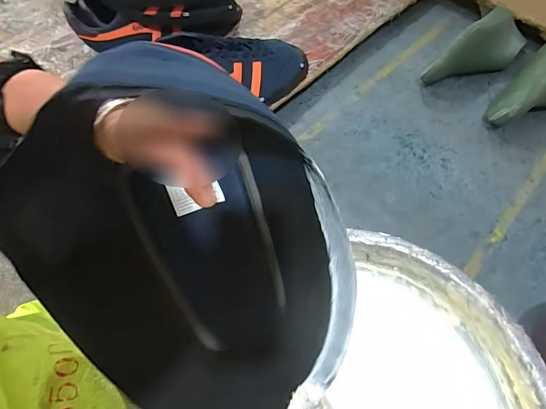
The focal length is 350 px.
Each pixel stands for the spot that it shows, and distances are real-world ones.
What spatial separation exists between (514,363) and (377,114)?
0.436m

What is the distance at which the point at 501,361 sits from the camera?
0.321m

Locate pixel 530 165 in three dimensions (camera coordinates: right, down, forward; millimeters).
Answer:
(431, -66, 559)

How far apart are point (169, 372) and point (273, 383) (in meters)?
0.082

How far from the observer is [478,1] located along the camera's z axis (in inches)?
28.04

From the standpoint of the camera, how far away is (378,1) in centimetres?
71.7

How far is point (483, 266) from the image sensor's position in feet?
1.572

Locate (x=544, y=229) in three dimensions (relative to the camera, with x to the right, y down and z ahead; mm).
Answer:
(406, 37, 504)

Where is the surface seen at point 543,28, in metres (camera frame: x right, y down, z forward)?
(0.558, -0.364, 0.673)

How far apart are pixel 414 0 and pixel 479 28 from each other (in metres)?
0.208

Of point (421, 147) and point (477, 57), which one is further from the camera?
point (477, 57)

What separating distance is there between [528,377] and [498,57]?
604 millimetres

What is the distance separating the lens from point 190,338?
26.4cm

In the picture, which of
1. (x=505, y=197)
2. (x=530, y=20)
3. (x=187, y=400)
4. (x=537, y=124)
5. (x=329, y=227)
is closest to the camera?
(x=329, y=227)

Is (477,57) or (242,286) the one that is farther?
(477,57)

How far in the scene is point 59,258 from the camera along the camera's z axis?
227mm

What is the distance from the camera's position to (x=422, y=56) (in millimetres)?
678

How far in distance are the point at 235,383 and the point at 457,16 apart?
86.4 cm

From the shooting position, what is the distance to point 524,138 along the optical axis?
1.934ft

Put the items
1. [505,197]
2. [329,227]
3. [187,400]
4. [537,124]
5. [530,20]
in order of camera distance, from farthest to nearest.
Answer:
[530,20]
[537,124]
[505,197]
[187,400]
[329,227]

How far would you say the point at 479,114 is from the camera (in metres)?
0.622

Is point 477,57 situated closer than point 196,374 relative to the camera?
No

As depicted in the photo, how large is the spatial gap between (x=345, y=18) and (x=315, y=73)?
0.569ft
